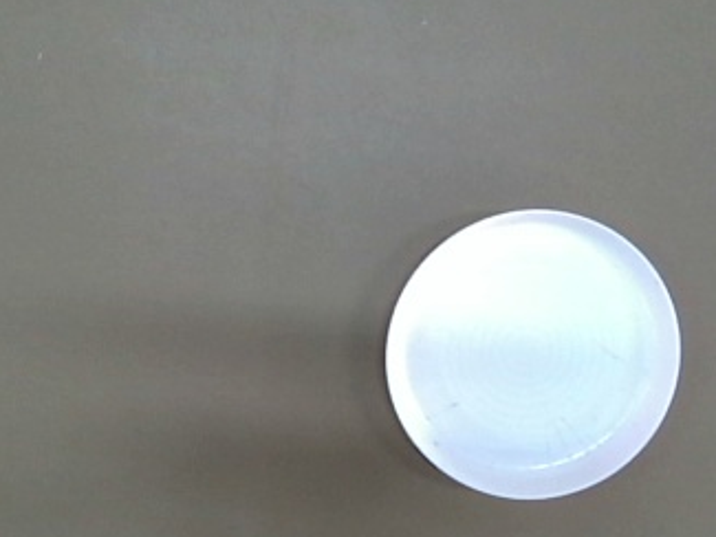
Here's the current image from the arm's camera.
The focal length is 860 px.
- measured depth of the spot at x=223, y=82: 20.9 inches
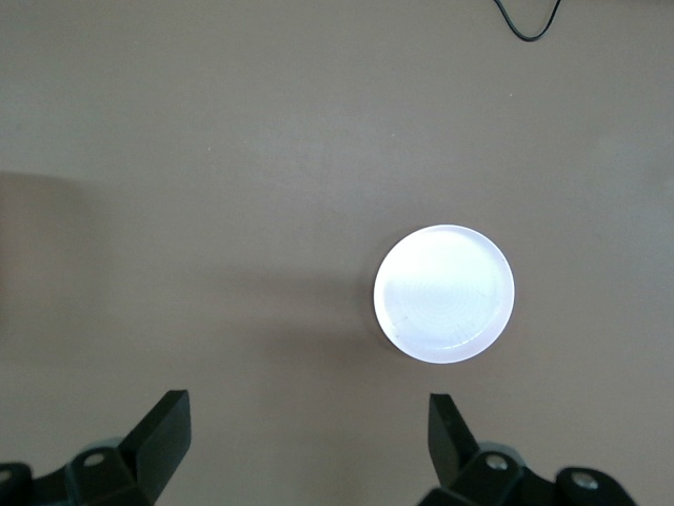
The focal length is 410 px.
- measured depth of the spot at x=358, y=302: 21.8 inches
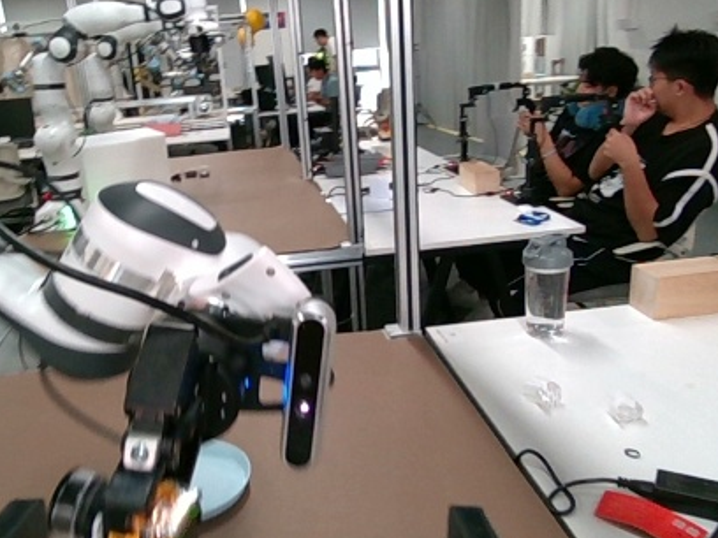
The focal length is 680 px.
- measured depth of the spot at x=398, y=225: 53.7 inches
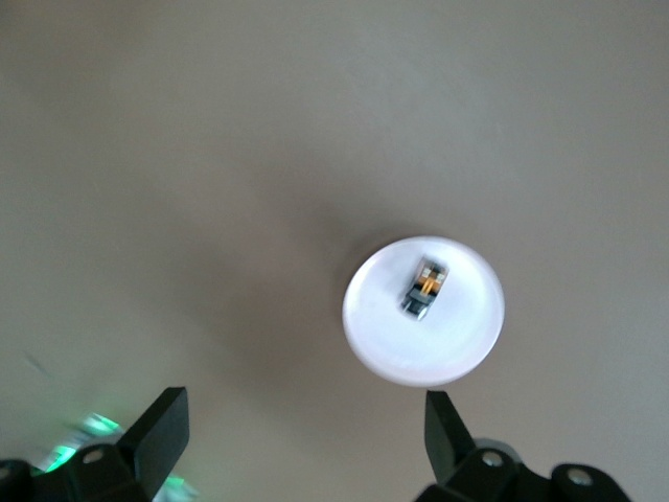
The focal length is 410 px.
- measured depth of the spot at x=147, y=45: 18.0 inches
